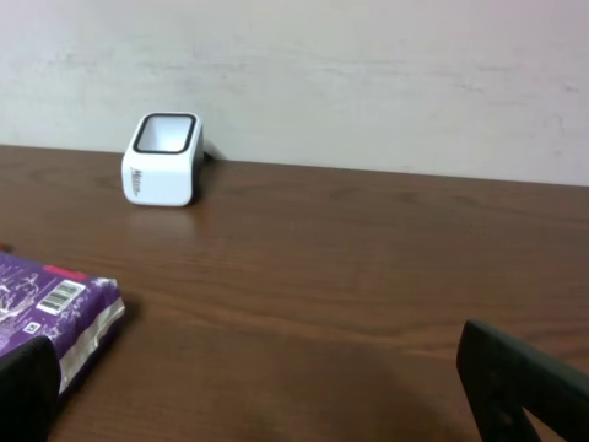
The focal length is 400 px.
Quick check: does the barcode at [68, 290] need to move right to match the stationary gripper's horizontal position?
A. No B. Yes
B
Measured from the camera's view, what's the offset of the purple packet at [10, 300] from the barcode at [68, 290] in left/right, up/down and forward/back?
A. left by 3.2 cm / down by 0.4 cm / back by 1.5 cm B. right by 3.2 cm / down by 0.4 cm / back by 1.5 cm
A
